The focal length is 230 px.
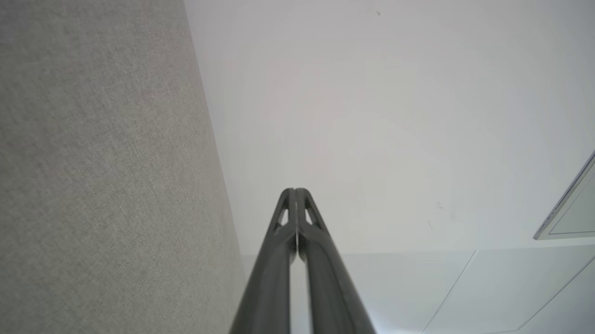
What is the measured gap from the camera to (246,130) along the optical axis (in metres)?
0.594

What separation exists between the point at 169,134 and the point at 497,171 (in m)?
0.744

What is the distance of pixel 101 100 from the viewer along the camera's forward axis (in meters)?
0.164

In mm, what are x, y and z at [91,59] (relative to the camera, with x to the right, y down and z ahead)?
(-147, -71, 157)

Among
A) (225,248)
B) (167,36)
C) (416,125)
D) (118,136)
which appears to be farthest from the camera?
(416,125)

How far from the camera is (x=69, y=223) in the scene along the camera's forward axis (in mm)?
138

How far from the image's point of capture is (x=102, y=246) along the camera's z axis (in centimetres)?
16.1

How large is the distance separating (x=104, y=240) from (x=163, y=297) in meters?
0.106

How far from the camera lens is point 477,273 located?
810 mm

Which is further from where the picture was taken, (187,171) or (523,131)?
(523,131)

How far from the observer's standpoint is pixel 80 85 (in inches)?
5.82

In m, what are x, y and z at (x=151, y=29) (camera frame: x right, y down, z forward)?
(-0.150, -0.134, 0.230)

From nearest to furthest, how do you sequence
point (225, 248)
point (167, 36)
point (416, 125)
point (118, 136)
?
1. point (118, 136)
2. point (167, 36)
3. point (225, 248)
4. point (416, 125)

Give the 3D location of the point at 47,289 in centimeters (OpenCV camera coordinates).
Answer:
(-14.7, 7.8, 12.4)

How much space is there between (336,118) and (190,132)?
1.152ft

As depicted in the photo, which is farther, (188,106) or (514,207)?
(514,207)

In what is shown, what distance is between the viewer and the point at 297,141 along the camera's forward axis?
59.2cm

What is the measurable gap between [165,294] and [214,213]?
0.148 m

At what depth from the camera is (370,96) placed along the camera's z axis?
520 mm

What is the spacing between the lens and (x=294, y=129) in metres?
0.577

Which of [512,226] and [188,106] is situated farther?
[512,226]

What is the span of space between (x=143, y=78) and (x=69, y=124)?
3.56 inches

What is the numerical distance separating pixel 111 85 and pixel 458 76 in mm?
583
